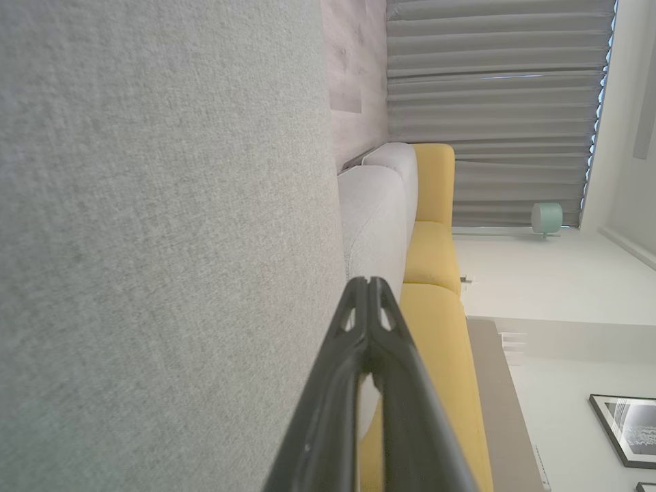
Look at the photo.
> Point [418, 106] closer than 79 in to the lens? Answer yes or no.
No
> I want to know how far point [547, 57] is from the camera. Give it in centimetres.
287.1 cm
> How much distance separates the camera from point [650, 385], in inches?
62.1 in
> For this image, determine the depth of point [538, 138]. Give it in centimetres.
310.0 cm
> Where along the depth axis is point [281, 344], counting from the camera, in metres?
0.236 m
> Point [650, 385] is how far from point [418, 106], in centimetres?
292.0 cm
